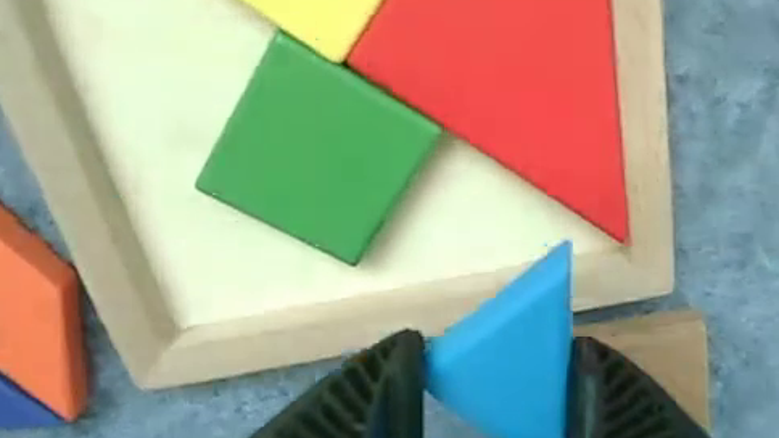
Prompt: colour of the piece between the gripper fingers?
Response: Light blue

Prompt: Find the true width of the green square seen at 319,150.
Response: 3.4cm

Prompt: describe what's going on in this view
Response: A gripper with dark ribbed fingers is holding a puzzle piece near the edge of a wooden tray. Some flat coloured pieces are already in the tray, and others lie outside it. It all sits on a mottled blue-grey surface.

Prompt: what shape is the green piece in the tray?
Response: The green piece is a square.

